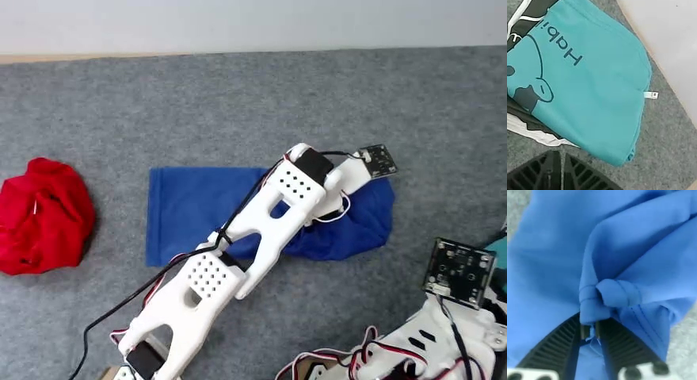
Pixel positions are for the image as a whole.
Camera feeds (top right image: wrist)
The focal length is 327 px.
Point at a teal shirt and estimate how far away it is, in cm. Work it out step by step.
Position in the image: (579, 74)
Edge pixels: (529, 32), (640, 119)
Size in pixels = sqrt((640 - 529)**2 + (119 - 32)**2) = 141 px
Actual size ~ 14.0 cm
Distance = focal length * actual size / size in pixels = 327 * 14.0 / 141 = 32.5 cm
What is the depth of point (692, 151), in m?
0.46
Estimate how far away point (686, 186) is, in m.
0.42
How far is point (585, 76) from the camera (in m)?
0.33
